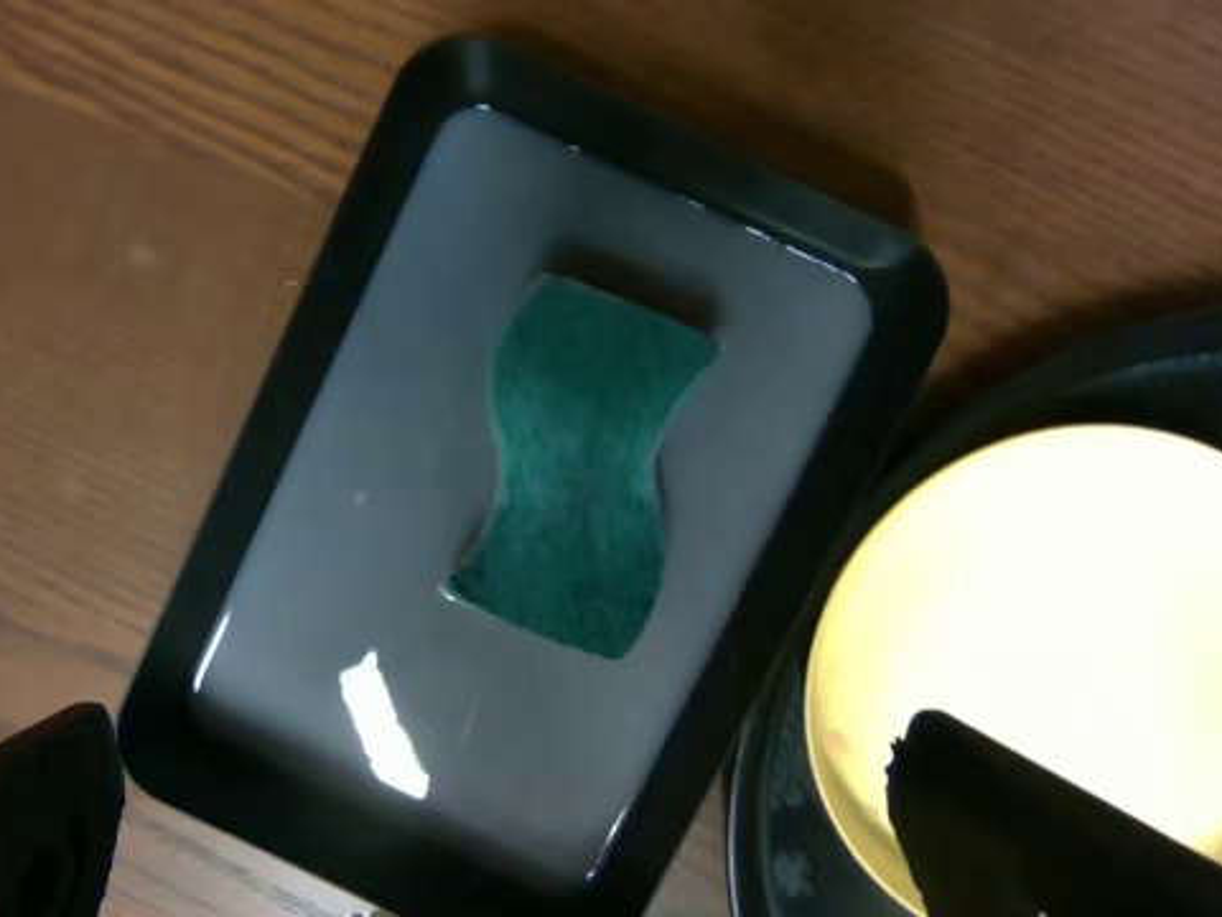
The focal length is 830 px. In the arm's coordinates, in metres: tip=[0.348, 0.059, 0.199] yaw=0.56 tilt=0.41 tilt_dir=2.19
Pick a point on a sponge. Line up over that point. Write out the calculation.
Sponge: at (599, 365)
Spot straight below the gripper: (518, 534)
Error right in the image ≈ 0.026 m
Error up in the image ≈ 0.056 m
Image right, in the arm's axes = (cos(yaw), sin(yaw)) = (cos(0.56), sin(0.56)) = (0.847, 0.531)
Image up, in the arm's axes = (-sin(yaw), cos(yaw)) = (-0.531, 0.847)
Move = error right × image right + error up × image up = 0.026 × (0.847, 0.531) + 0.056 × (-0.531, 0.847) = (-0.008, 0.061) m
New position = tip + move = (0.348, 0.059) + (-0.008, 0.061) = (0.340, 0.120) m
Length of the move = √((-0.008)² + 0.061²) = 0.062 m
Lined up before moving (within 0.02 m)? 0.062 ≥ 0.02, so no
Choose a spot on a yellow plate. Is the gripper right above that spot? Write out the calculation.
Yellow plate: at (1075, 594)
Spot straight below the gripper: (518, 534)
Error right in the image ≈ 0.200 m
Error up in the image ≈ -0.022 m
Image right, in the arm's axes = (cos(yaw), sin(yaw)) = (cos(0.56), sin(0.56)) = (0.847, 0.531)
Image up, in the arm's axes = (-sin(yaw), cos(yaw)) = (-0.531, 0.847)
Move = error right × image right + error up × image up = 0.200 × (0.847, 0.531) + (-0.022) × (-0.531, 0.847) = (0.181, 0.088) m
New position = tip + move = (0.348, 0.059) + (0.181, 0.088) = (0.529, 0.147) m
Length of the move = √(0.181² + 0.088²) = 0.201 m
Lined up (within 0.02 m)? 0.201 ≥ 0.02, so no
